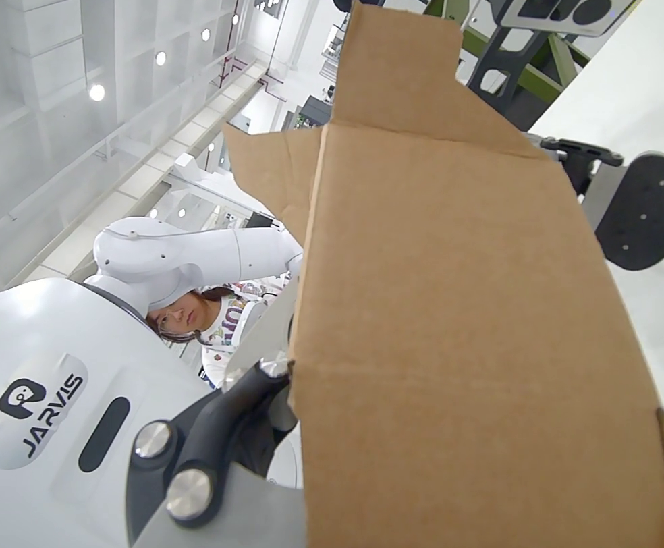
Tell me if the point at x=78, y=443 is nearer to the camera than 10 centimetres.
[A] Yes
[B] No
B
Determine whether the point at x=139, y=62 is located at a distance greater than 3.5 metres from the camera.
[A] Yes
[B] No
A
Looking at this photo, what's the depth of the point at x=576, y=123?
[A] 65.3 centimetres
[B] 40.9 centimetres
B
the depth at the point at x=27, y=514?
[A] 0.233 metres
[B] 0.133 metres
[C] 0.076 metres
A
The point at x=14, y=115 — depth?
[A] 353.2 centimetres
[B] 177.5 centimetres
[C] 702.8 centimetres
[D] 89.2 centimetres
A
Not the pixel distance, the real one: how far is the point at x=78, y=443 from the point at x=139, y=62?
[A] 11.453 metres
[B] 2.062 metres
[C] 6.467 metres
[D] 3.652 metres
C
